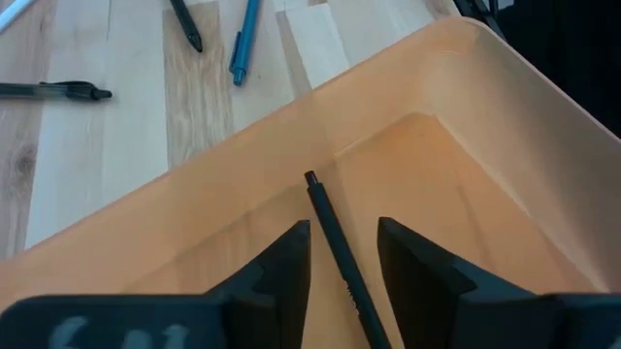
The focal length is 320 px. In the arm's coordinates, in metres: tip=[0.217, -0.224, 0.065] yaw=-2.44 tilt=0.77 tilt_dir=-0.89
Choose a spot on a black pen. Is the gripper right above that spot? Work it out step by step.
Black pen: at (330, 233)
Going straight down, the gripper lands at: (330, 265)
Offset right in the image: about 0.000 m
Offset up in the image: about 0.017 m
Image right, in the arm's axes = (cos(yaw), sin(yaw)) = (cos(-2.44), sin(-2.44)) = (-0.764, -0.645)
Image up, in the arm's axes = (-sin(yaw), cos(yaw)) = (0.645, -0.764)
Move = offset right * image right + offset up * image up = 0.000 * (-0.764, -0.645) + 0.017 * (0.645, -0.764) = (0.011, -0.013) m
Target = tip + move = (0.217, -0.224) + (0.011, -0.013) = (0.228, -0.237) m
Distance to move = sqrt(0.011^2 + (-0.013)^2) = 0.017 m
Lined up (within 0.02 m)? 0.017 < 0.02, so yes
